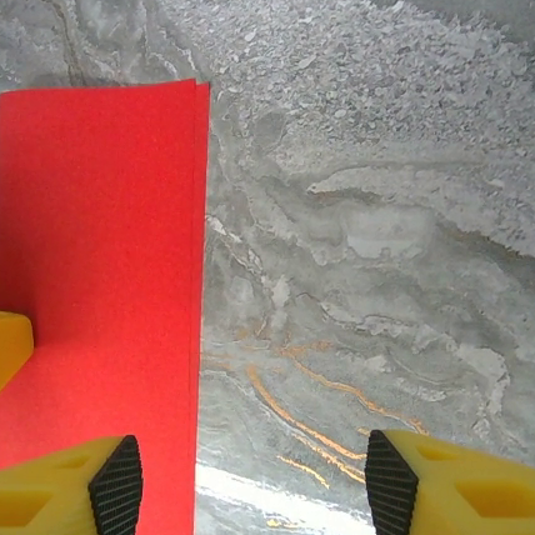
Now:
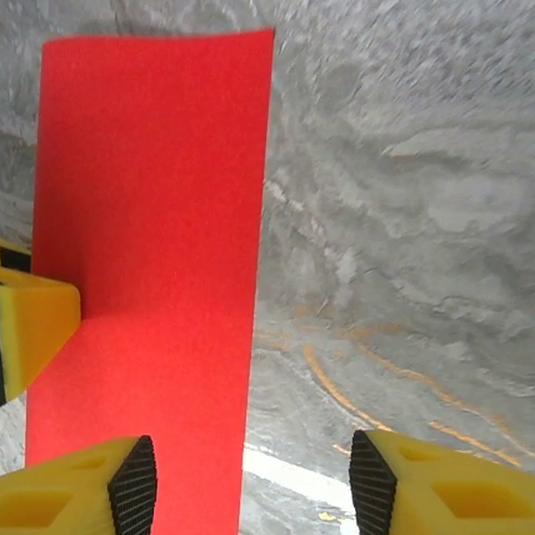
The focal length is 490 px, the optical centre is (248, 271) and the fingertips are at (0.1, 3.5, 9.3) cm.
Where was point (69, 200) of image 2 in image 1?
[28, 238]
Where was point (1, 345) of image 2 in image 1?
out of view
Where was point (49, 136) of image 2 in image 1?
[4, 181]
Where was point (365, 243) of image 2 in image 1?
[296, 270]
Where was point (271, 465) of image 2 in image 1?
[222, 478]
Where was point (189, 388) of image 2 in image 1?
[137, 406]
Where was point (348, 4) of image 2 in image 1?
[272, 60]
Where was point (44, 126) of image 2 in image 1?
[0, 171]
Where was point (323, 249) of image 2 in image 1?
[259, 277]
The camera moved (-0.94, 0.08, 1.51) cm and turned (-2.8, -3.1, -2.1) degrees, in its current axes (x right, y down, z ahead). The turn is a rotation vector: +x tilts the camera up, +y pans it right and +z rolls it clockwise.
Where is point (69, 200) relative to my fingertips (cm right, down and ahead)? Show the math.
In image 1: (28, 238)
Lens distortion: small
Corrected for the turn = (28, 238) rotated by (2.8, 3.1, 2.1) degrees = (60, 207)
Disparity in x = 60 - 69 = -9 px, too small to triangulate
Estimated depth ~ 18.3 cm
Right of the camera = (x - centre x) * depth / focal length = (69 - 248) * 18.3 / 490 = -6.7 cm
Down from the camera = (y - centre y) * depth / focal length = (200 - 271) * 18.3 / 490 = -2.7 cm
Offset = (right, down, depth) - fingertips = (-6.7, -2.7, 18.3) - (0.1, 3.5, 9.3) = (-6.8, -6.2, 9.0) cm
Between the fingers? no
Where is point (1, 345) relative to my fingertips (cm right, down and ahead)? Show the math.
In image 1: out of view, so can't triangulate
Estimated depth ~ 13.7 cm
Right of the camera = (x - centre x) * depth / focal length = (1 - 248) * 13.7 / 490 = -6.9 cm
Down from the camera = (y - centre y) * depth / focal length = (345 - 271) * 13.7 / 490 = 2.1 cm
Offset = (right, down, depth) - fingertips = (-6.9, 2.1, 13.7) - (0.1, 3.5, 9.3) = (-7.0, -1.4, 4.4) cm
Between the fingers? no
